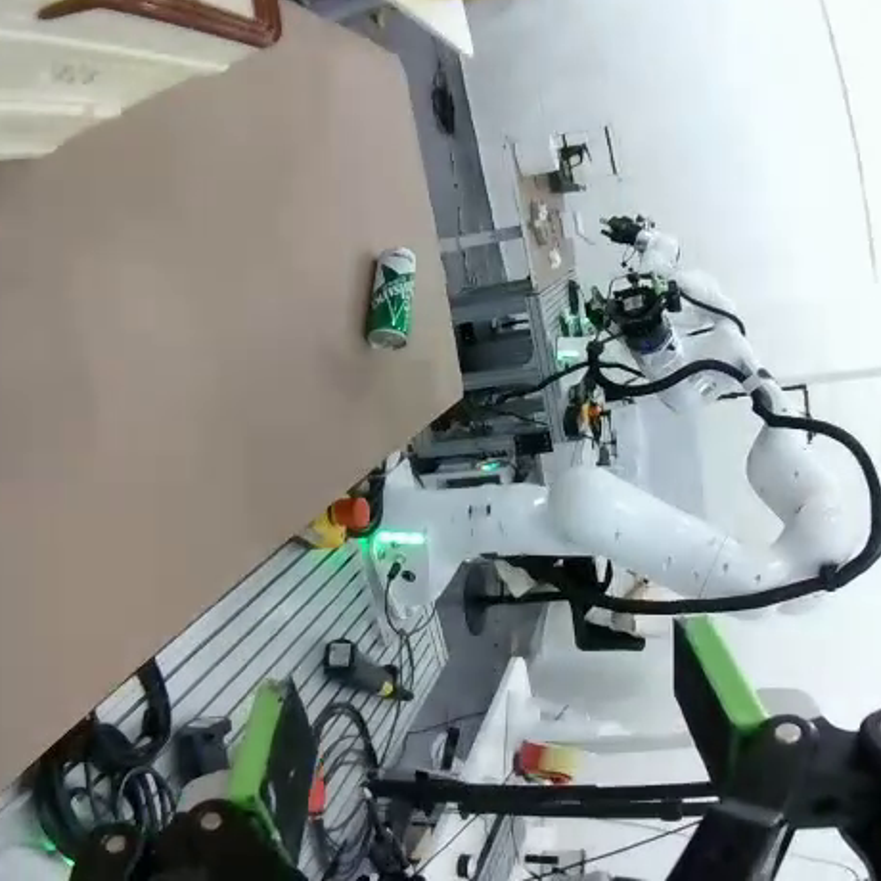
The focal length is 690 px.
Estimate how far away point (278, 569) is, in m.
0.85
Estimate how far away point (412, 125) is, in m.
1.00
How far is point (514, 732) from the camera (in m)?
1.35
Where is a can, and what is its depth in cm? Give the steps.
Position in the image: (395, 297)
Opposite edges: (387, 346), (392, 250)
Span in the image = √((392 - 387)² + (346 - 250)²) = 96 px
Actual span ≈ 12.0 cm
Distance from the camera = focal length · actual span / span in the image = 690 · 12.0 / 96 = 86.2 cm
